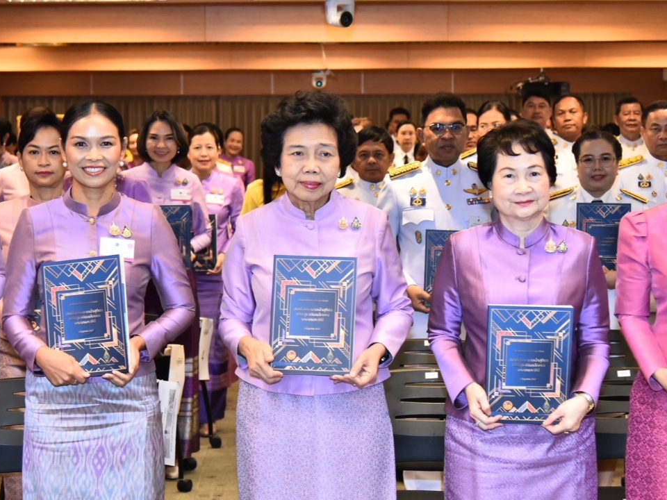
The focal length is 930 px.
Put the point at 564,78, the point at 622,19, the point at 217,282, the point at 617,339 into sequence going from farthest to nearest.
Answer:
the point at 564,78
the point at 622,19
the point at 217,282
the point at 617,339

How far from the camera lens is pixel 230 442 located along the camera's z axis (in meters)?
5.87

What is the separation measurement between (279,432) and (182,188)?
11.3 feet

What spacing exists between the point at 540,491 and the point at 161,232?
1393mm

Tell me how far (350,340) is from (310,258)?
253 mm

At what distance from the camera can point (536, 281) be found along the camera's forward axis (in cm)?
264

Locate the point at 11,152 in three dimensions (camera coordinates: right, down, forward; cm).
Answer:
(-334, -101, 952)

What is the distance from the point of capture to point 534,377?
254 cm

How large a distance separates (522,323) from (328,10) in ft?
21.5

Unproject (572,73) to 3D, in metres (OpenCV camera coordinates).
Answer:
(3.83, -2.82, 14.91)

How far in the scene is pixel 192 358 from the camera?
17.0ft

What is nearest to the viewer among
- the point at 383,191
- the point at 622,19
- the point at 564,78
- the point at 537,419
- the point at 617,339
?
the point at 537,419

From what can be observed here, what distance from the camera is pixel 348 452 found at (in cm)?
263

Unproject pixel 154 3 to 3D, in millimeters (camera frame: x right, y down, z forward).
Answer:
(-1786, -2465, 9195)

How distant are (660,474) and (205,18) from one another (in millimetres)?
7605

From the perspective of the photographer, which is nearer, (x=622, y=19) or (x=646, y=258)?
(x=646, y=258)

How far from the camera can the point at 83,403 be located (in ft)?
9.22

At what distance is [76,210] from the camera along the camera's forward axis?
2847 millimetres

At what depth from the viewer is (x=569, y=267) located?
2.64m

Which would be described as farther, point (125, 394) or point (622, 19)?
point (622, 19)

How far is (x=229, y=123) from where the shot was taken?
14.8 metres

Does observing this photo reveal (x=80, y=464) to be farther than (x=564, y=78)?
No

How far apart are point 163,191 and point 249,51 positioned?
6.48 meters
